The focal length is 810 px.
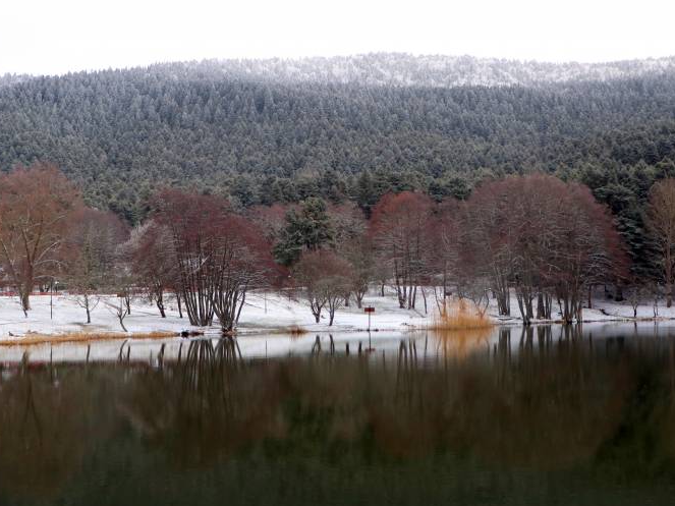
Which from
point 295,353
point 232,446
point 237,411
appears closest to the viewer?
point 232,446

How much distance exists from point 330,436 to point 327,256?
44.7m

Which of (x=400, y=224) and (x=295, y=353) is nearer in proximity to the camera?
(x=295, y=353)

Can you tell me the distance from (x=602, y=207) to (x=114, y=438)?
6307cm

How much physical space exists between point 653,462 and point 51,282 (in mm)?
64972

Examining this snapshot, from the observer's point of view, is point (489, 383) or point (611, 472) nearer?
point (611, 472)

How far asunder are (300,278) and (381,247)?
624 inches

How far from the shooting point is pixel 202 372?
32427mm

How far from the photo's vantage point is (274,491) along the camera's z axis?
13.9 m

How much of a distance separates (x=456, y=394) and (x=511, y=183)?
47727mm

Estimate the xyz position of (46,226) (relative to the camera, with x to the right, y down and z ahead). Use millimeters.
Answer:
(-20172, -1834, 56139)

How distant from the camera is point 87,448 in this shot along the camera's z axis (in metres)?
17.7

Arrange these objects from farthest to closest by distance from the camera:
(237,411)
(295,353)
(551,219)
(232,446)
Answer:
(551,219), (295,353), (237,411), (232,446)

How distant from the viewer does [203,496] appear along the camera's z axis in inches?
538

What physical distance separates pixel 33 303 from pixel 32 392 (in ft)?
116

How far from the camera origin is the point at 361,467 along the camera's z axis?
15.5 meters

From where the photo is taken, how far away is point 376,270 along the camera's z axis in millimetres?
74356

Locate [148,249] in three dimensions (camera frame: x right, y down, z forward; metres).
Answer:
(-13.18, -0.21, 56.32)

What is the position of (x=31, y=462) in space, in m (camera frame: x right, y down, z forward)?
(-6.19, 4.24, 16.41)

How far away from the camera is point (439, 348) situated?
42.6 meters

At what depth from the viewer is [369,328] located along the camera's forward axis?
5978cm

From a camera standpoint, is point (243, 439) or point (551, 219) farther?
point (551, 219)

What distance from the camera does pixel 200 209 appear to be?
54872 millimetres
